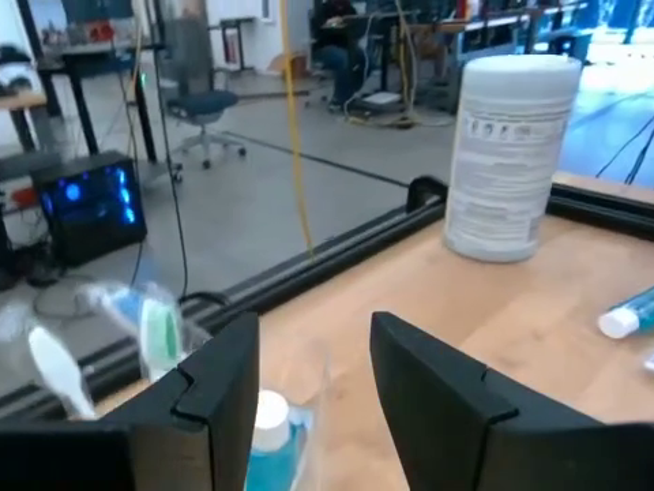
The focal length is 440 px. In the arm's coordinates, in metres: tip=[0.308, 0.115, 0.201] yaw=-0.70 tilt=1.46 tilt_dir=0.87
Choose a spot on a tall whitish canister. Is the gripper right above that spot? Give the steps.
Tall whitish canister: at (518, 94)
Where the gripper would land: below the picture
Error right in the picture ≈ 0.226 m
Error up in the picture ≈ 0.351 m
Picture right, in the arm's axes = (cos(yaw), sin(yaw)) = (cos(-0.70), sin(-0.70)) = (0.765, -0.644)
Picture up, in the arm's axes = (-sin(yaw), cos(yaw)) = (0.644, 0.765)
Move = error right × picture right + error up × picture up = 0.226 × (0.765, -0.644) + 0.351 × (0.644, 0.765) = (0.399, 0.123) m
Target = tip + move = (0.308, 0.115) + (0.399, 0.123) = (0.707, 0.238) m
Distance to move = √(0.399² + 0.123²) = 0.418 m
Lined up (within 0.02 m)? 0.418 ≥ 0.02, so no
